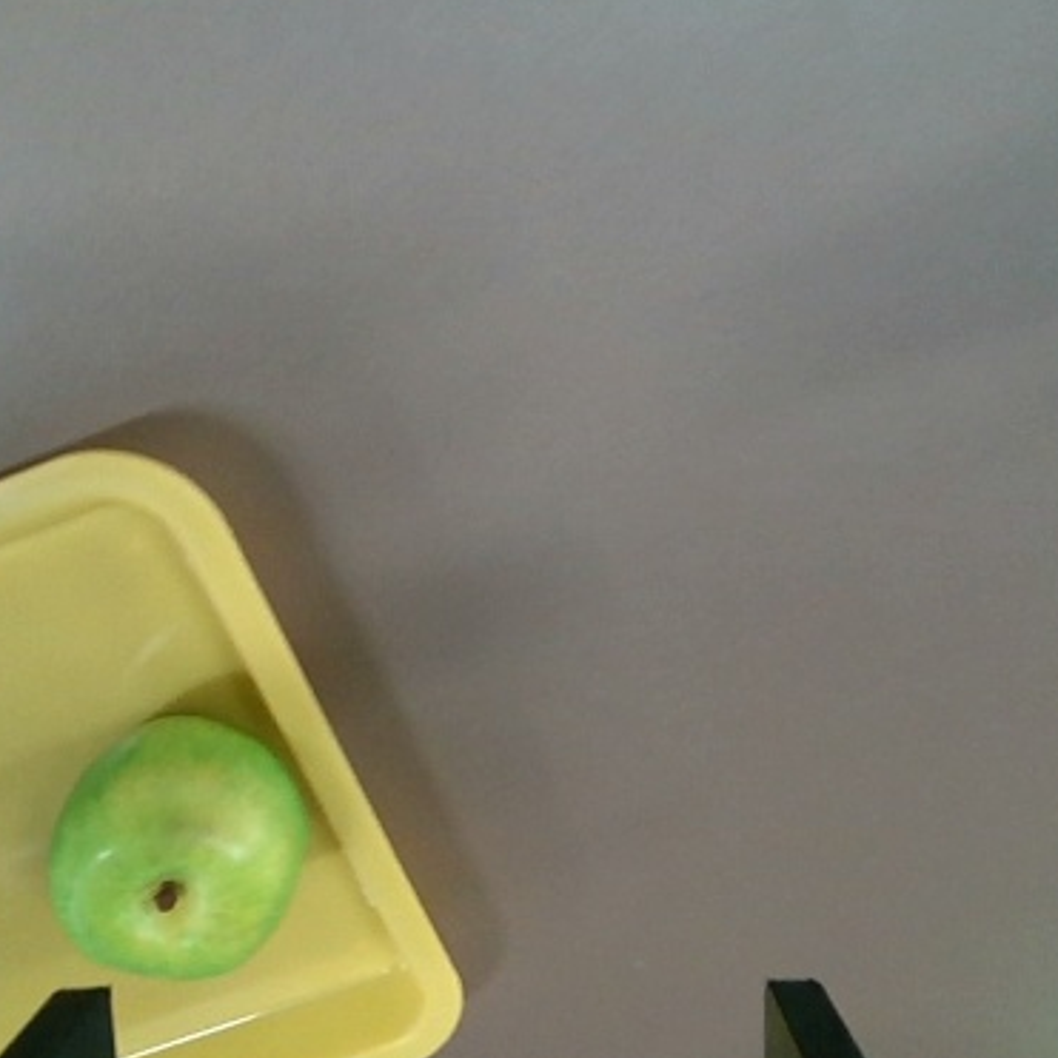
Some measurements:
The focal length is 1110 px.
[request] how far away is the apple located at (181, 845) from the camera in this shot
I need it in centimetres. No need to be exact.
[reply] Maybe 33 cm.
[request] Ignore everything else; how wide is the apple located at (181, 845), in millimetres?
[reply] I'd estimate 74 mm.
